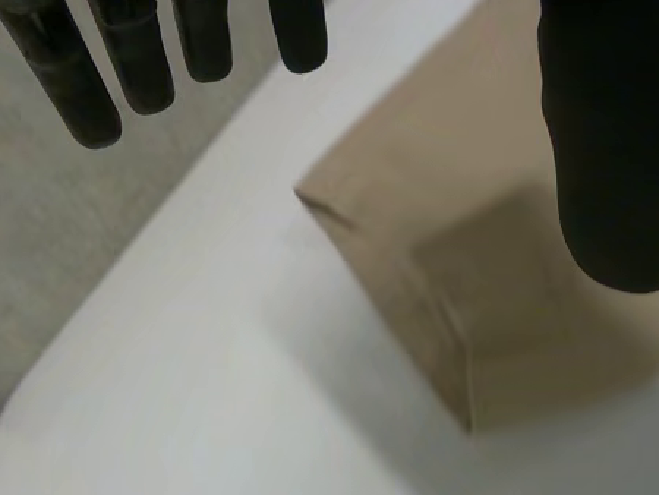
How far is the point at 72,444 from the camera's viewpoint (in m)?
0.432

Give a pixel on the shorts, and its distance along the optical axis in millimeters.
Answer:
(492, 281), 253 millimeters

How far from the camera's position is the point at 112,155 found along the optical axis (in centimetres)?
58.6

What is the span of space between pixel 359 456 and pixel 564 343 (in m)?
0.094

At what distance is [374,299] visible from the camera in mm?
297

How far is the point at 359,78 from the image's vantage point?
1.522 feet

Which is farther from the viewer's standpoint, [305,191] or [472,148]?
[305,191]

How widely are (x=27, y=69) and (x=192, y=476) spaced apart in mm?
424

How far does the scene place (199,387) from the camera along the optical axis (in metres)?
0.355

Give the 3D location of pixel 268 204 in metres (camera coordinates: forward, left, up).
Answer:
(0.445, 0.047, 0.034)

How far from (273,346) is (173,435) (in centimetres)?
8.5

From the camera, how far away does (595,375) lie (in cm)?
20.1

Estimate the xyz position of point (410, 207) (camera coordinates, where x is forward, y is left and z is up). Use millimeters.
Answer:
(322, -45, 22)

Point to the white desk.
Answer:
(199, 472)

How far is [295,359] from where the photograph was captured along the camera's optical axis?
308mm

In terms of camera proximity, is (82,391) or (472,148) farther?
(82,391)

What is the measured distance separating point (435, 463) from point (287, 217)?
0.230 metres

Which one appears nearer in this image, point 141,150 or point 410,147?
point 410,147

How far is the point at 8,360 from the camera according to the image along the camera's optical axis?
0.603 metres
